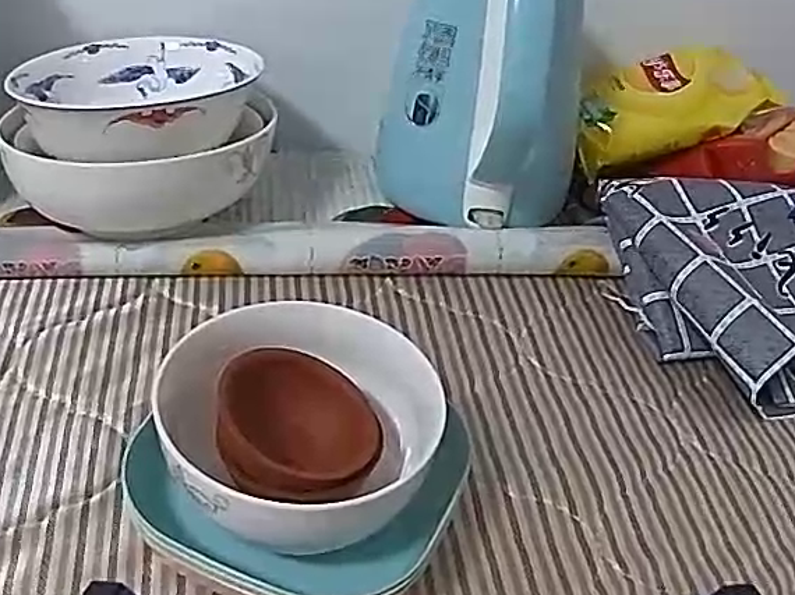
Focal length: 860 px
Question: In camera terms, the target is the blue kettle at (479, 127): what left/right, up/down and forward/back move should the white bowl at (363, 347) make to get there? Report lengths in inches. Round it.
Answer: right by 3 in, up by 6 in, forward by 6 in

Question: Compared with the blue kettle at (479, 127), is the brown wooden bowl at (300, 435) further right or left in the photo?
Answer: left

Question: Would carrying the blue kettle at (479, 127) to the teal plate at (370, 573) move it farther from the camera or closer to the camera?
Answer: closer

